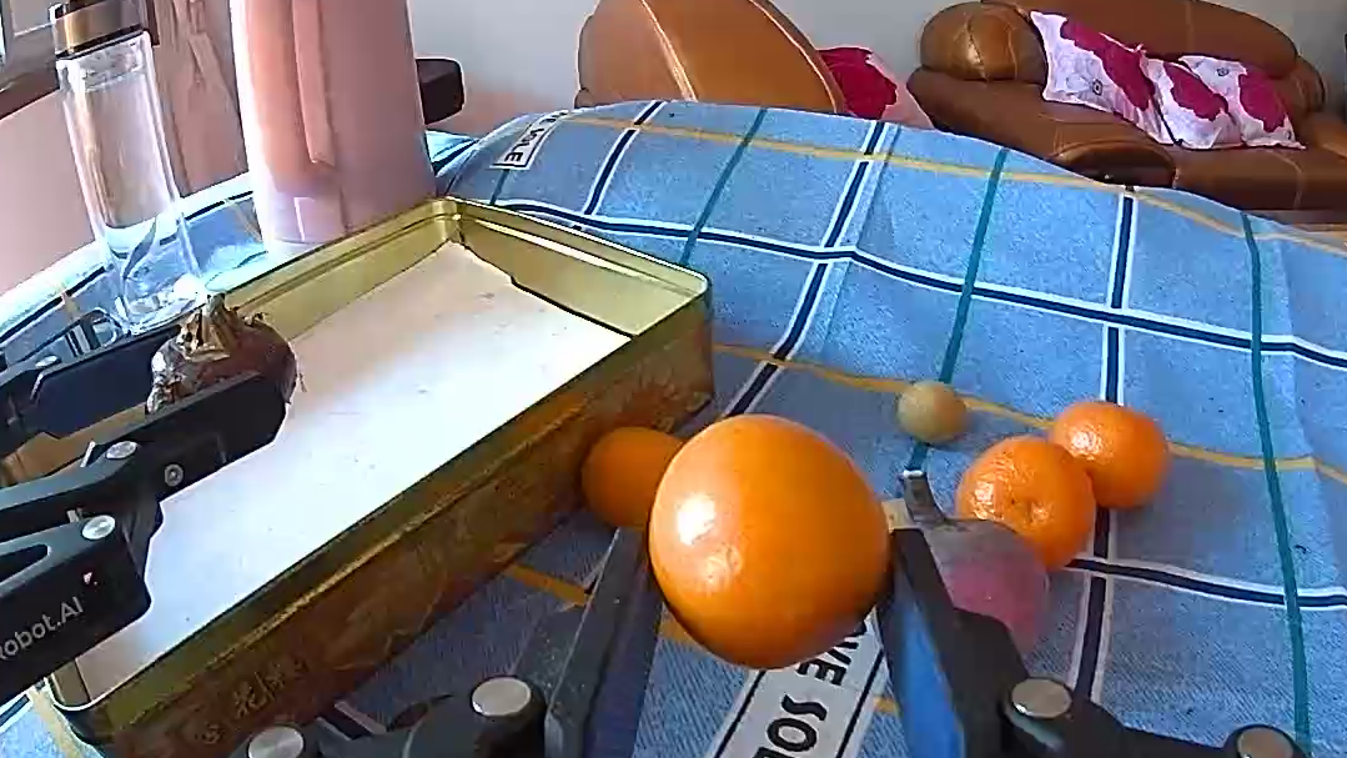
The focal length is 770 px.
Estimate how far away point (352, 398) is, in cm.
30.6
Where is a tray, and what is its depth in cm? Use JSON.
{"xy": [368, 588], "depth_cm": 19.0}
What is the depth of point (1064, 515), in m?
0.222
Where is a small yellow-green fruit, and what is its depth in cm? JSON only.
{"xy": [930, 408], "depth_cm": 29.5}
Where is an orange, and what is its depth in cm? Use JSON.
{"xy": [764, 521], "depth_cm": 9.9}
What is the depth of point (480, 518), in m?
0.224
